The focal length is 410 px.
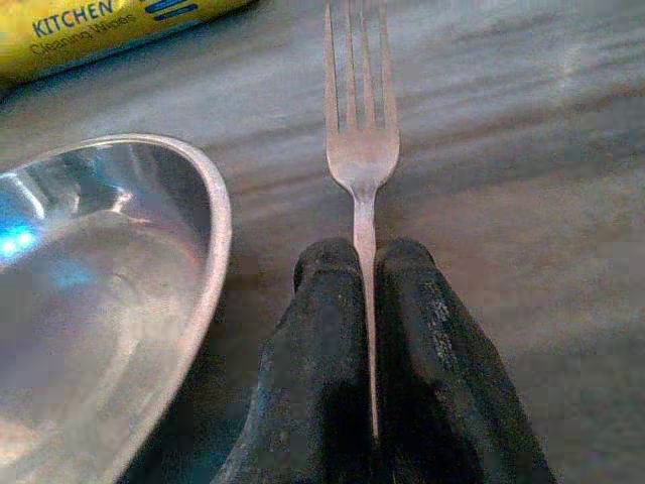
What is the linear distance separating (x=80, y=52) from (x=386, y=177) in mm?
298

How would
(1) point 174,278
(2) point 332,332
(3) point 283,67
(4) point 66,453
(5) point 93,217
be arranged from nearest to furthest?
(2) point 332,332 → (4) point 66,453 → (1) point 174,278 → (5) point 93,217 → (3) point 283,67

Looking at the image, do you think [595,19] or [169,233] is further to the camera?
[595,19]

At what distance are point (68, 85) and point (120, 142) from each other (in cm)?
22.6

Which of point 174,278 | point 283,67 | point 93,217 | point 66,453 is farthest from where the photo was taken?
point 283,67

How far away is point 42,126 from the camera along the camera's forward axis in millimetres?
263

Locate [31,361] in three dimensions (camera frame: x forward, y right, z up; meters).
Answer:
(0.125, -0.090, -0.039)

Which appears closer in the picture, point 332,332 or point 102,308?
point 332,332

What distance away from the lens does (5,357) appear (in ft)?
0.42

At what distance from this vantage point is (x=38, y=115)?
0.917ft

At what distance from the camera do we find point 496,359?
0.07 metres

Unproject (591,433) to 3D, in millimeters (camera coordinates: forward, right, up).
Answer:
(74, 49, -36)

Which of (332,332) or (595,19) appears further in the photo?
(595,19)

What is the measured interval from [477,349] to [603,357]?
3.8 centimetres

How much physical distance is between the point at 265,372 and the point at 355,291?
0.073 ft

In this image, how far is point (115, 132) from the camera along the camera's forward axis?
0.23m

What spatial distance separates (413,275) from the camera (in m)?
0.07

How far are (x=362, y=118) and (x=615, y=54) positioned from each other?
0.10 metres

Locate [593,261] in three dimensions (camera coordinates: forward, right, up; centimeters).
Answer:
(9.6, 6.4, -0.6)

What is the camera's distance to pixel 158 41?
0.32m

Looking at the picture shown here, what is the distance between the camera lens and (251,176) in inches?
6.21

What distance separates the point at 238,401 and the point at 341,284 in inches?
1.72

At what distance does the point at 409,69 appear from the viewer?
0.18 m
